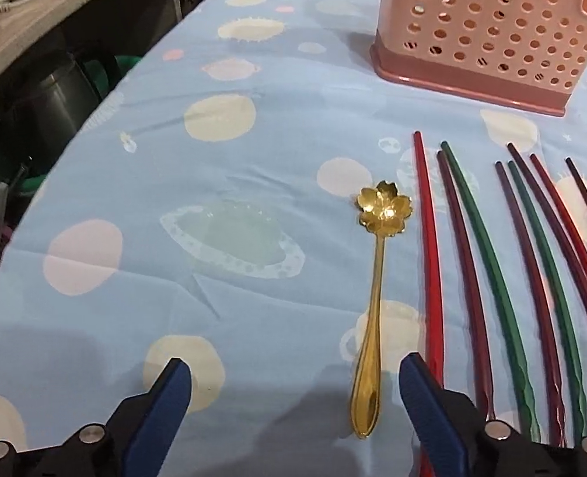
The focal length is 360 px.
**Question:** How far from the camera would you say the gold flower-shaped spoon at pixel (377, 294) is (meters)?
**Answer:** 0.153

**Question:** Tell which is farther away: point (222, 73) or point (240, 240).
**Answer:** point (222, 73)

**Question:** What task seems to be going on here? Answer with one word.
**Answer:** Sorting

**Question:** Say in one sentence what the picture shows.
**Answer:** A gripper is over a blue spotted cloth holding a gold flower-ended spoon, several colored chopstick-like sticks and a pink perforated container.

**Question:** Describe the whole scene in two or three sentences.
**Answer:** A gold spoon with a flower-shaped end lies on a light blue tablecloth with pale spots, next to a row of red, dark red and green sticks that look like chopsticks. A pink container with holes in its sides stands behind them. Dark gripper fingers are visible at the bottom edge.

